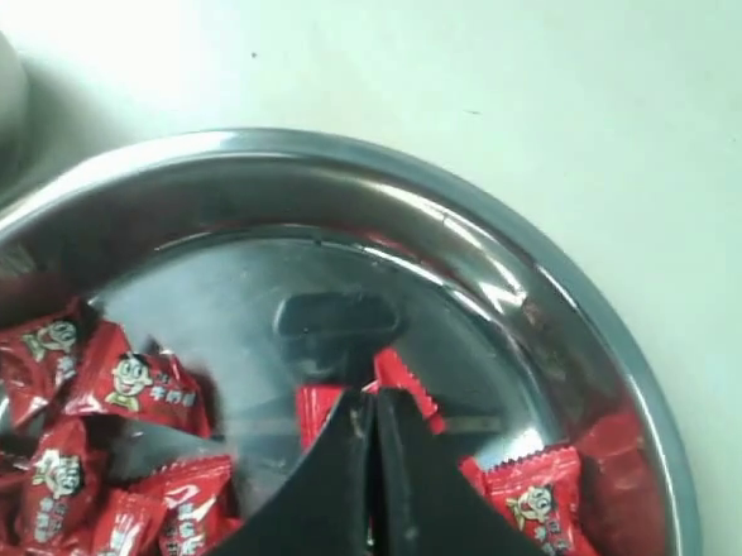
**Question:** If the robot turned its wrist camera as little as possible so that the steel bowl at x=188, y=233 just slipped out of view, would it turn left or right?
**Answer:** Right

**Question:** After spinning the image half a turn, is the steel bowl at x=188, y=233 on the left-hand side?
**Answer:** No

